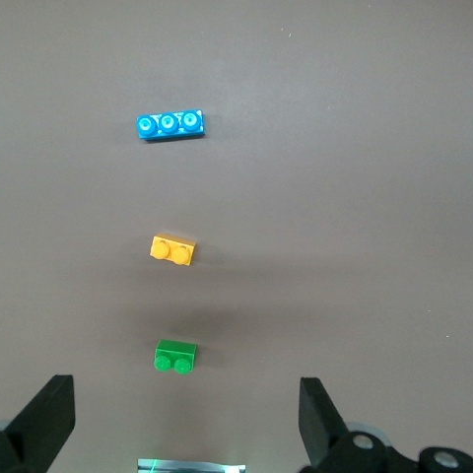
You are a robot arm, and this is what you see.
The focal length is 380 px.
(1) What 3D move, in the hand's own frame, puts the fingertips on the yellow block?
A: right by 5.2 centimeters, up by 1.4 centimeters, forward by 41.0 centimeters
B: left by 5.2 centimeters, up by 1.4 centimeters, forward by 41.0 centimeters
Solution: B
